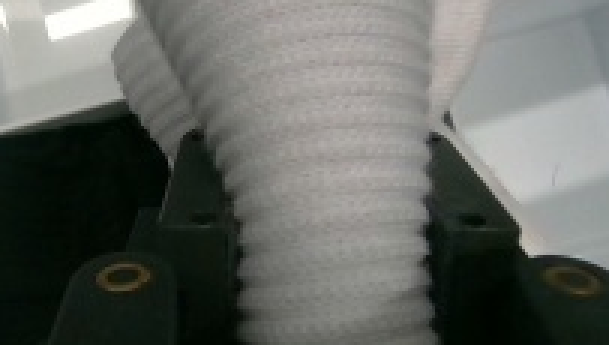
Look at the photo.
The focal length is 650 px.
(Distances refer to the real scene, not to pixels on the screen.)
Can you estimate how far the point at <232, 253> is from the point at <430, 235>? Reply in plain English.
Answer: Somewhere around 0.024 meters.
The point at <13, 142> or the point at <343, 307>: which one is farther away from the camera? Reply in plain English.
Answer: The point at <13, 142> lies farther out.
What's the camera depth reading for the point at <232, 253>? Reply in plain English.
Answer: I'd say 0.078 meters.
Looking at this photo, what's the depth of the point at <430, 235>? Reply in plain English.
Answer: 0.081 meters.
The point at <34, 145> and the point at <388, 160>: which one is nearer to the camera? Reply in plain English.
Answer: The nearer one is the point at <388, 160>.
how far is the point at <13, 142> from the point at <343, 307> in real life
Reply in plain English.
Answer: About 0.103 meters.
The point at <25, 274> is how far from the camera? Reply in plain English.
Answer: Its depth is about 0.145 meters.
